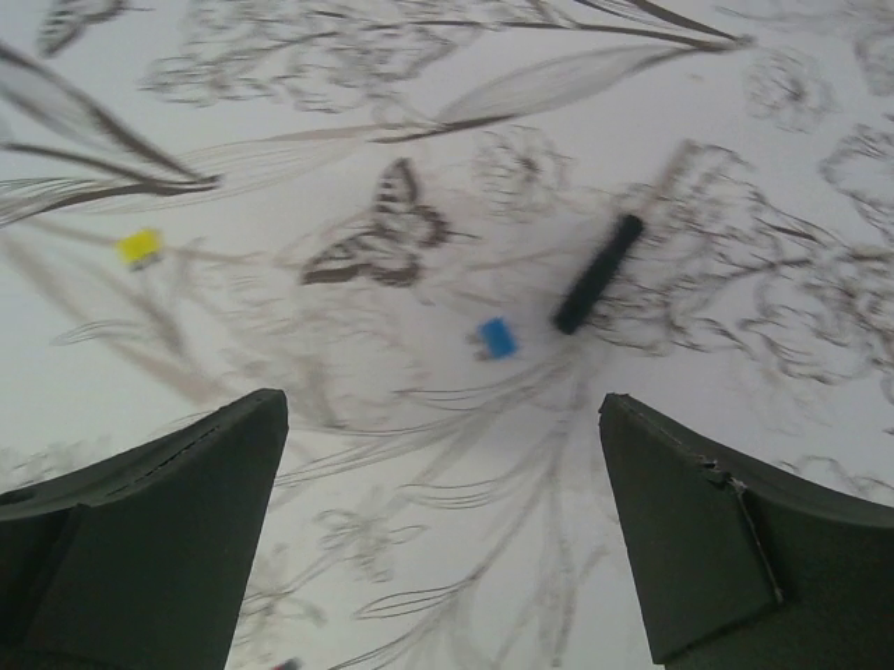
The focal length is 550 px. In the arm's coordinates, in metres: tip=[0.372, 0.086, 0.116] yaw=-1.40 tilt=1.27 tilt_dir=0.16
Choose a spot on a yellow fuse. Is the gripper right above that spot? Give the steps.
Yellow fuse: pixel (141, 250)
Where the gripper would land: (433, 468)
Gap right in the picture: about -0.153 m
Gap up in the picture: about 0.109 m
Picture right, in the arm's axes = (cos(yaw), sin(yaw)) = (cos(-1.40), sin(-1.40)) = (0.170, -0.985)
Picture up, in the arm's axes = (-sin(yaw), cos(yaw)) = (0.985, 0.170)
Move = gap right * picture right + gap up * picture up = -0.153 * (0.170, -0.985) + 0.109 * (0.985, 0.170) = (0.081, 0.169) m
Goal = tip + move = (0.372, 0.086) + (0.081, 0.169) = (0.453, 0.255) m
Length of the move = sqrt(0.081^2 + 0.169^2) = 0.187 m
Lined up (within 0.02 m)? 0.187 >= 0.02, so no
